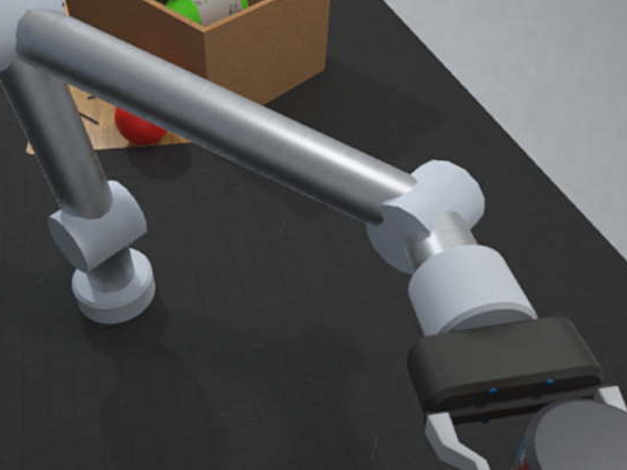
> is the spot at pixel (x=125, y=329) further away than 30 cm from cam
yes
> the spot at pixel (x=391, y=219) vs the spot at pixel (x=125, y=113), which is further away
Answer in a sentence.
Seen from the camera, of the spot at pixel (x=391, y=219) and the spot at pixel (x=125, y=113) the further one is the spot at pixel (x=125, y=113).
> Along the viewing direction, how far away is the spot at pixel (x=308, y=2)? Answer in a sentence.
Looking through the camera, the spot at pixel (x=308, y=2) is about 89.5 cm away.
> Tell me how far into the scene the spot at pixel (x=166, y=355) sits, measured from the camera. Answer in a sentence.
The range from the camera to the spot at pixel (x=166, y=355) is 63.3 cm.
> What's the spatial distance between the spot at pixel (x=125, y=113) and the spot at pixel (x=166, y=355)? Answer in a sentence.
The straight-line distance between the spot at pixel (x=125, y=113) and the spot at pixel (x=166, y=355) is 36.2 cm.
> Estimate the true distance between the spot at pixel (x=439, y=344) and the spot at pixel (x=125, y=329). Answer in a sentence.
Measured in 3D, the distance from the spot at pixel (x=439, y=344) to the spot at pixel (x=125, y=329) is 39.2 cm.
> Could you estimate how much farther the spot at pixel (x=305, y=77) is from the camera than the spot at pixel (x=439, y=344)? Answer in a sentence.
Taking the spot at pixel (x=439, y=344) as the reference, the spot at pixel (x=305, y=77) is farther away by 61.2 cm.
